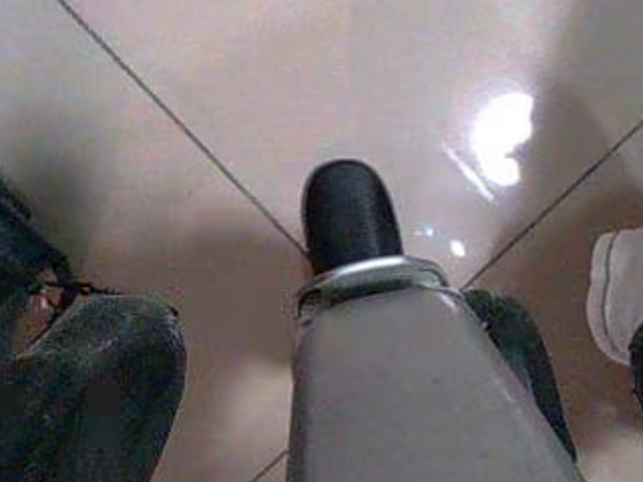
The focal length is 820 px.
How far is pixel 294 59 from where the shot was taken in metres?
0.605

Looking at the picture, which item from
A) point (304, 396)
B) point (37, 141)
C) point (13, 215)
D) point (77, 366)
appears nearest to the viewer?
point (77, 366)

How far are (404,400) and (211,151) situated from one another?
452 millimetres

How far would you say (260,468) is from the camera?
67.1 centimetres

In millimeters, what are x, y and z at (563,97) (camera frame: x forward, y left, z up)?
(605, -181, 108)

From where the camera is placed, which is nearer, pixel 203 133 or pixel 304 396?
pixel 304 396

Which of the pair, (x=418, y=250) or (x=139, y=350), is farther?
(x=418, y=250)

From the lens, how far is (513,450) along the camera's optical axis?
0.536ft

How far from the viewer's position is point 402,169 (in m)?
0.619

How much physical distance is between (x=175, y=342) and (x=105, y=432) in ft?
0.095

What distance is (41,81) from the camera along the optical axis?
2.006 ft

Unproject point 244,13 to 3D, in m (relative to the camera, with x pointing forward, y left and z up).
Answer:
(0.600, 0.056, 0.167)

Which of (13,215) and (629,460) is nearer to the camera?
(13,215)

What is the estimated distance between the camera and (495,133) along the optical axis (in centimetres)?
61.3

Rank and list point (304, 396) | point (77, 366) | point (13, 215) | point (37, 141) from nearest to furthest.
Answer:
point (77, 366) < point (304, 396) < point (13, 215) < point (37, 141)

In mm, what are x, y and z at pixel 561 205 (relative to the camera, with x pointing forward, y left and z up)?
(624, -186, 27)

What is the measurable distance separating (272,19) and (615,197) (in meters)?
0.294

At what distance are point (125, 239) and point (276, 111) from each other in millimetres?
155

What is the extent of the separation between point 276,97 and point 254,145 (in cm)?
4.0

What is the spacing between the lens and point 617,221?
2.049ft

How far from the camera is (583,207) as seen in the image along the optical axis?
0.624 meters

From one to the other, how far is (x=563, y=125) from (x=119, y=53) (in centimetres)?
33.5

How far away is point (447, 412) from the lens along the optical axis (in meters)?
0.182
